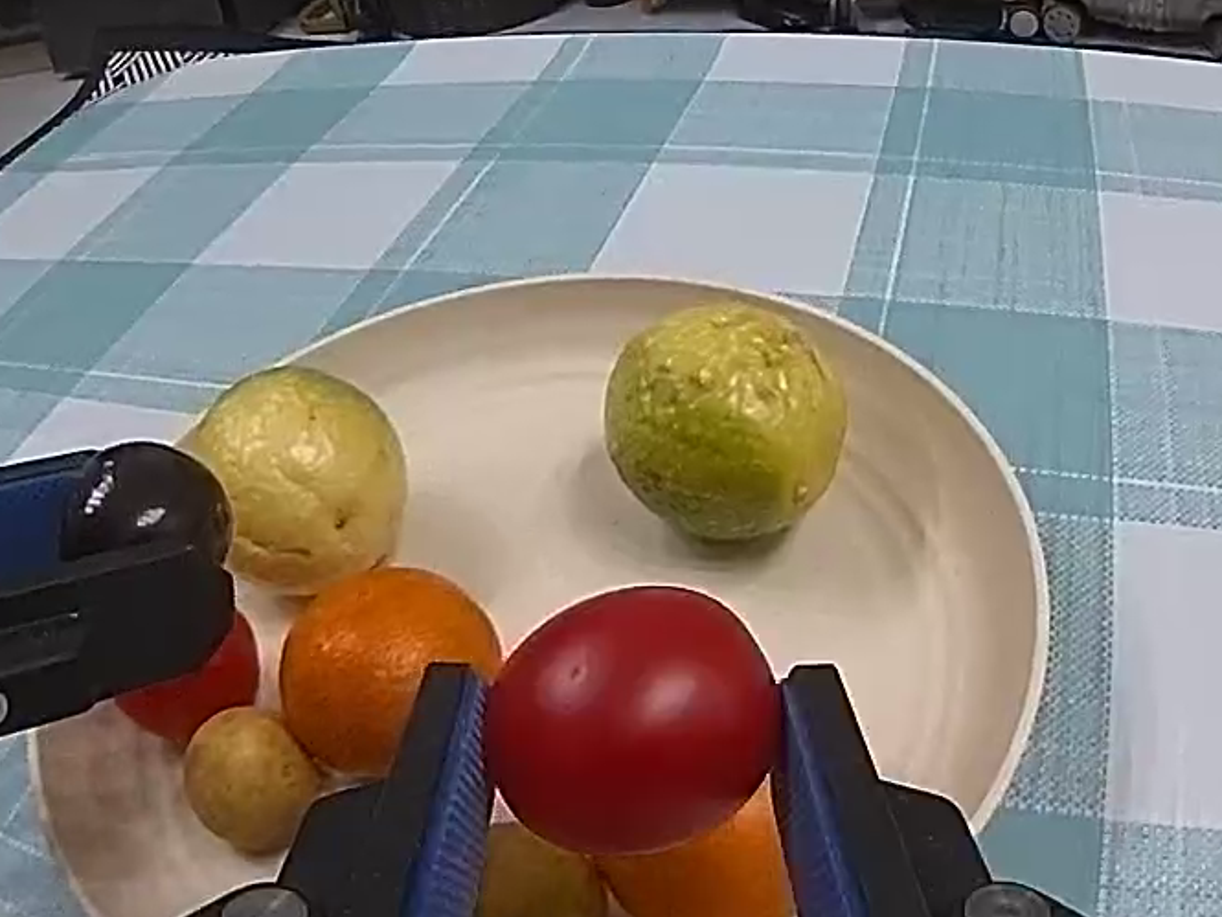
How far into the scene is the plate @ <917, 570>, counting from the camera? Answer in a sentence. In camera coordinates, the plate @ <917, 570> has a depth of 22.6 cm.
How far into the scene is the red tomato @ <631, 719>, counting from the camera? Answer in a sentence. In camera coordinates, the red tomato @ <631, 719> has a depth of 10.9 cm.
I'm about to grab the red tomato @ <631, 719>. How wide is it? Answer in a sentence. Width-wise, the red tomato @ <631, 719> comes in at 3.0 cm.
